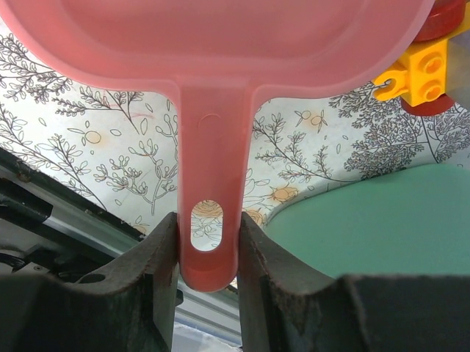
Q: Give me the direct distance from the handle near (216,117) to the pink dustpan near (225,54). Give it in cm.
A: I'd say 2.4 cm.
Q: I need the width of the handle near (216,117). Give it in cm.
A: Maybe 2.3 cm.
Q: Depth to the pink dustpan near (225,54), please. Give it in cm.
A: Its depth is about 11.0 cm.
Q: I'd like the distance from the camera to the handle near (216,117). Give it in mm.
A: I'd say 104 mm.
